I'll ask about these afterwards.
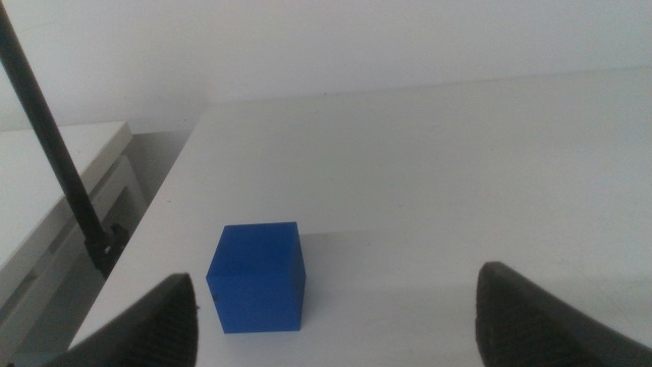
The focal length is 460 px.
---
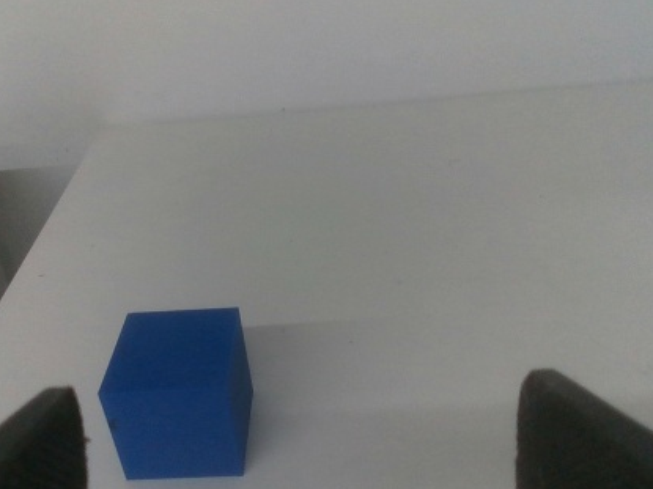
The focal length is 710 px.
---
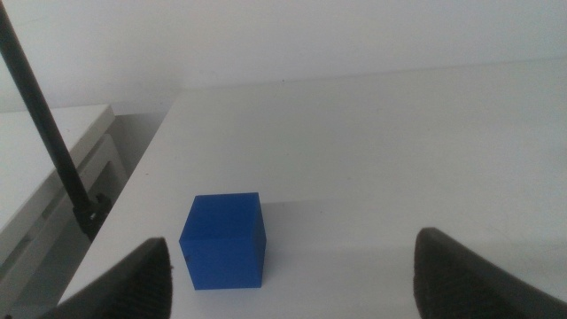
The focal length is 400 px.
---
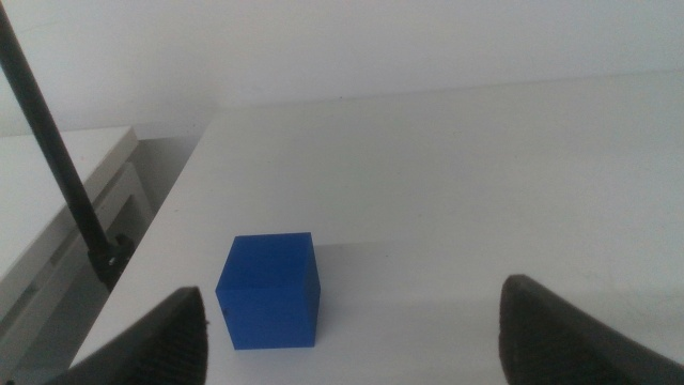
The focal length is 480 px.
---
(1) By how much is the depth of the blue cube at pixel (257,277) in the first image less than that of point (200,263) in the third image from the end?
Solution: 6.4 inches.
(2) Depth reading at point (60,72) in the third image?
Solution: 23.7 inches.
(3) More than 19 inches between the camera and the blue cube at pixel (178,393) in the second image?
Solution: Nope.
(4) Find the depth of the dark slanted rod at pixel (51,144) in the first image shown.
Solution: 15.6 inches.
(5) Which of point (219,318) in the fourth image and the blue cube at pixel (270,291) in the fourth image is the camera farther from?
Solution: Point (219,318) in the fourth image.
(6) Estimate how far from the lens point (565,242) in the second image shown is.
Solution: 16.1 inches.
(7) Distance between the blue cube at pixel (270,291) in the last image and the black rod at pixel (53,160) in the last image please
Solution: 10.1 inches.
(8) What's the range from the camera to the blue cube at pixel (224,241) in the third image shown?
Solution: 9.9 inches.
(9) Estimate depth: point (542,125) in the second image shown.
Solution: 21.5 inches.
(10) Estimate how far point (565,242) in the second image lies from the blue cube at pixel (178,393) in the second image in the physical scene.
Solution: 9.9 inches.
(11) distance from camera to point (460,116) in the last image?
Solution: 20.9 inches.
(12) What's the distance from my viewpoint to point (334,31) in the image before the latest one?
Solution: 22.2 inches.
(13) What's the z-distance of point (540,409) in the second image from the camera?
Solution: 4.3 inches.
